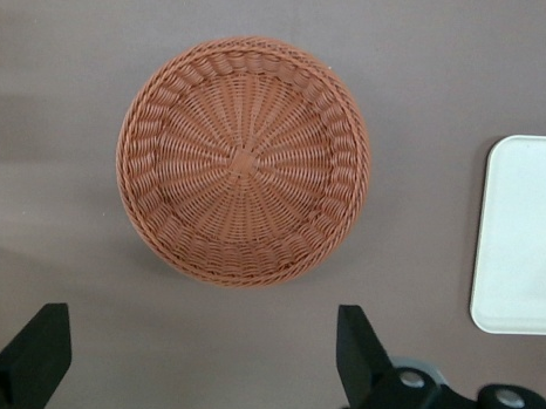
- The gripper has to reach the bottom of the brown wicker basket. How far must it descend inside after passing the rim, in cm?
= 4.7
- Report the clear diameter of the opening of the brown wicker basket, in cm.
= 27.4
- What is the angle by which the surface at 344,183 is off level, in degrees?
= 60
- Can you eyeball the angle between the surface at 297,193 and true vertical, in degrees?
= 88
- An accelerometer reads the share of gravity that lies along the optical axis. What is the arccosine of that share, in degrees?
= 13
